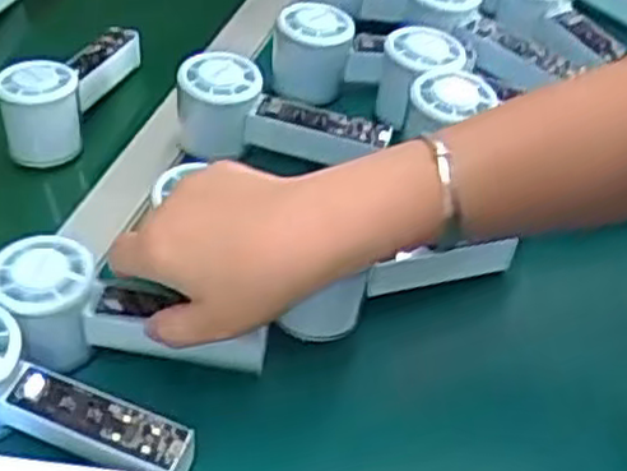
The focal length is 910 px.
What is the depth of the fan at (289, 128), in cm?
63.8
